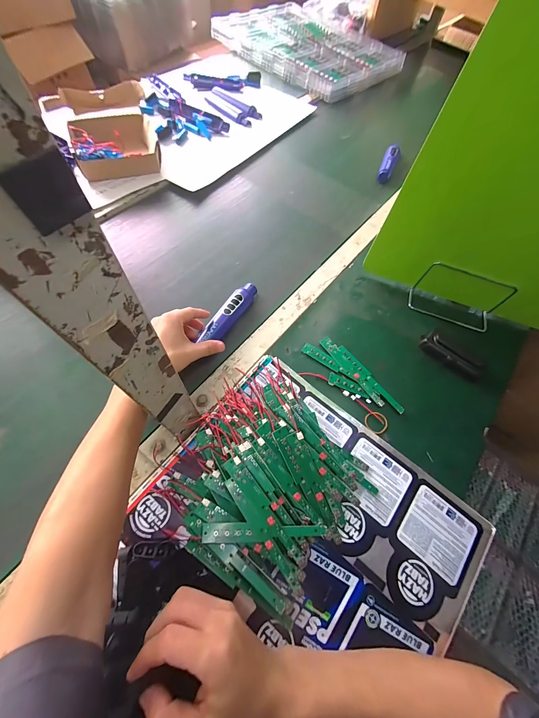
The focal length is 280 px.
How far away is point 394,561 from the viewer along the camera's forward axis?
0.33m

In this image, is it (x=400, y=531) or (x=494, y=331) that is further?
(x=494, y=331)

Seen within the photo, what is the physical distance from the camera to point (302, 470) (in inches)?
13.37

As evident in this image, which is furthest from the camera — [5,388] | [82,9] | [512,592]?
[82,9]

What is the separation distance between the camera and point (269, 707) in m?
0.22

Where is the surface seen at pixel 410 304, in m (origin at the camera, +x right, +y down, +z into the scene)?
(0.273, -0.105, 0.534)

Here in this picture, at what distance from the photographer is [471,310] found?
0.54 meters

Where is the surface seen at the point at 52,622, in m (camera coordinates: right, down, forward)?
(-0.145, 0.175, 0.183)

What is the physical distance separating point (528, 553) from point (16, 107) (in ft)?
3.36

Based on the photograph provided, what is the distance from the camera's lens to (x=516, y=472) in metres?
0.72

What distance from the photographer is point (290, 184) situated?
70.0 cm

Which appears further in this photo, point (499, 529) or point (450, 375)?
point (499, 529)

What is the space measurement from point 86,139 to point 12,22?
1463 millimetres

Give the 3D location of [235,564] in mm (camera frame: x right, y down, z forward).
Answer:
(-38, 230, 308)

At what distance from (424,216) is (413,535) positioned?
459 mm

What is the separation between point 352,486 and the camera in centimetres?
34.8

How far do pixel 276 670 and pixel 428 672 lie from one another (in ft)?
0.48

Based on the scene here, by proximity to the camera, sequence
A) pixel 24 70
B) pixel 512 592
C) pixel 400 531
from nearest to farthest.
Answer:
pixel 400 531, pixel 512 592, pixel 24 70

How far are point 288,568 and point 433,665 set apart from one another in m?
0.15

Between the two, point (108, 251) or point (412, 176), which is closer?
point (108, 251)

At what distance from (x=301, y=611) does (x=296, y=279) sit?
1.632 feet

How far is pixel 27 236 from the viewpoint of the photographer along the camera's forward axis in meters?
0.09

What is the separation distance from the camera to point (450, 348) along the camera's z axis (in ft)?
1.53
